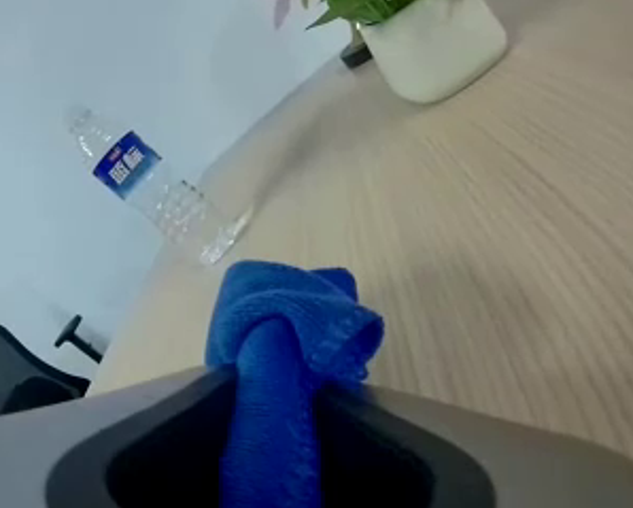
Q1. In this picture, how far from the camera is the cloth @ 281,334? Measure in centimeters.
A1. Its depth is about 10.0 centimeters.

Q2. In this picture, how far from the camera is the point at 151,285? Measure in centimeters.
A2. Its depth is about 46.8 centimeters.

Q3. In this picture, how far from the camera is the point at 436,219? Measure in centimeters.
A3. Its depth is about 17.1 centimeters.

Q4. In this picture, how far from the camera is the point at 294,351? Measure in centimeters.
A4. Its depth is about 9.9 centimeters.

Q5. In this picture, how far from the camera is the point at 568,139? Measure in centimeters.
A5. Its depth is about 13.6 centimeters.

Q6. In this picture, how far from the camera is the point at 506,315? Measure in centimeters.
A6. Its depth is about 11.7 centimeters.

